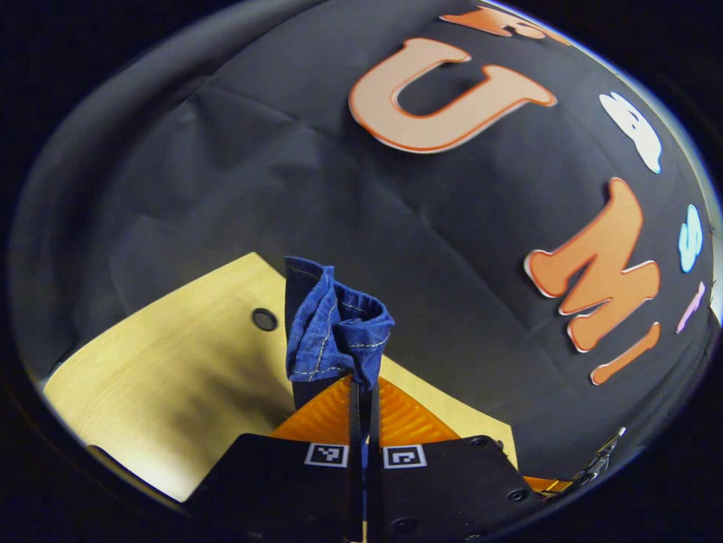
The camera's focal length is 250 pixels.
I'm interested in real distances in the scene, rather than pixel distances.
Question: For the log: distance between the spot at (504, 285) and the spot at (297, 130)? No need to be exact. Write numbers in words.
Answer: twenty-two inches

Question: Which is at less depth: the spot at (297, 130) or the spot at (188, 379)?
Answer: the spot at (188, 379)

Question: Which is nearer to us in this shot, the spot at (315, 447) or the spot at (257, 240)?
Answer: the spot at (315, 447)

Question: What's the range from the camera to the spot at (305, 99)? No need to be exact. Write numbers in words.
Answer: fourteen inches

